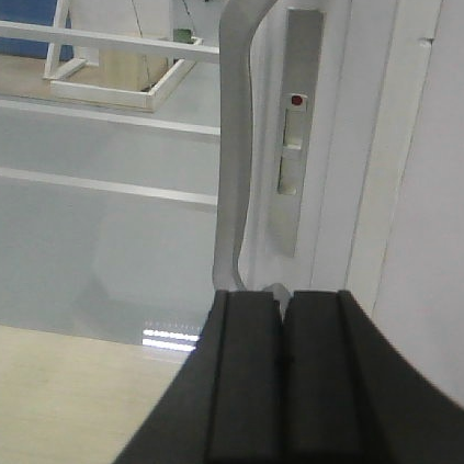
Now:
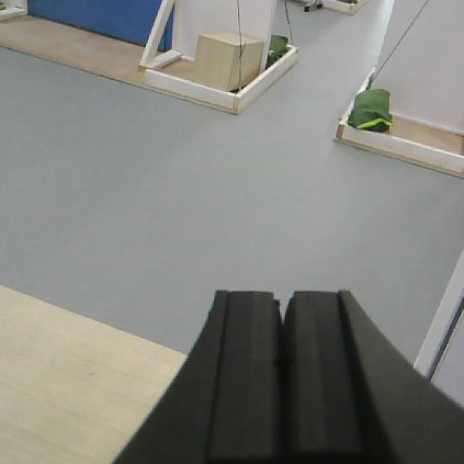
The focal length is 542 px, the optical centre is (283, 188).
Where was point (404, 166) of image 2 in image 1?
hidden
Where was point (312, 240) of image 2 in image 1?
hidden
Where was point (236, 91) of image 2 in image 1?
[147, 90]
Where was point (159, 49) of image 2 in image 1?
[61, 60]
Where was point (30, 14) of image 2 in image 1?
out of view
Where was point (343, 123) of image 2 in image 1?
hidden
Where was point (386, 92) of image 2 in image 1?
hidden
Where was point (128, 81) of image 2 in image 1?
[35, 96]
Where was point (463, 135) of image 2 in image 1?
hidden
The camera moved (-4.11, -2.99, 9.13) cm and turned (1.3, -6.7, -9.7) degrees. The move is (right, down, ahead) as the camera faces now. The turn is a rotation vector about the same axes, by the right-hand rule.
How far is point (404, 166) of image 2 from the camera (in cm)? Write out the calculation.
Match in image 1: hidden, so can't triangulate
Depth ~ 251.8 cm
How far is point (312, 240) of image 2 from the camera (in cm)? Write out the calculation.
Match in image 1: hidden, so can't triangulate
Depth ~ 188.1 cm
